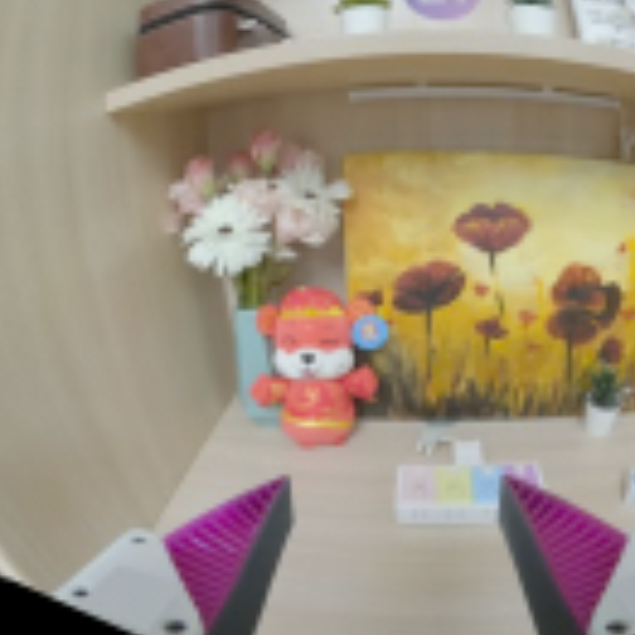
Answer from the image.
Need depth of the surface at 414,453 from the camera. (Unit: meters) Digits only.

0.585

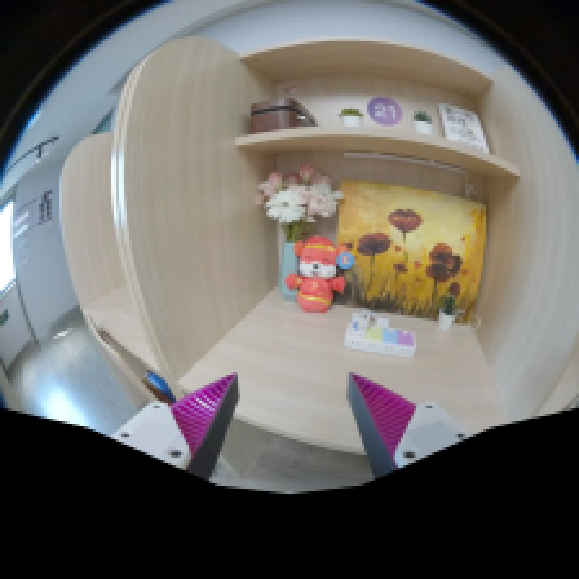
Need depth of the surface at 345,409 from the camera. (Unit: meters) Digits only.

0.388

